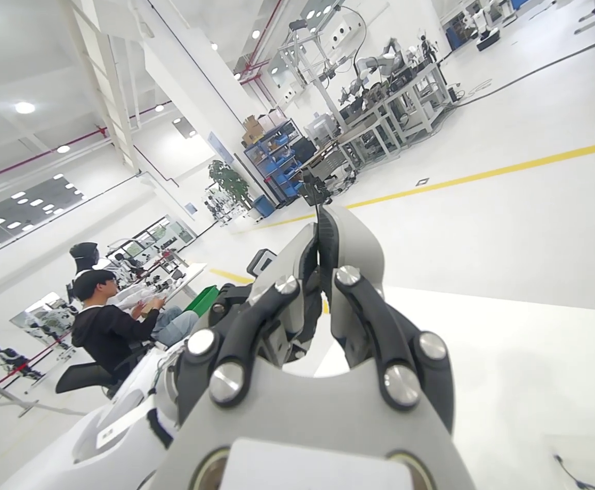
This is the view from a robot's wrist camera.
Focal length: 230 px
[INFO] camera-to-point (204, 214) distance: 23.3 ft
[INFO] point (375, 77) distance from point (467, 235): 10.9 ft
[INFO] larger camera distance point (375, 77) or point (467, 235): point (375, 77)
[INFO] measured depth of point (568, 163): 4.2 ft
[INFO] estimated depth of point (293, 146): 15.2 ft
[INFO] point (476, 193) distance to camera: 5.3 ft
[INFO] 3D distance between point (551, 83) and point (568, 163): 5.6 ft
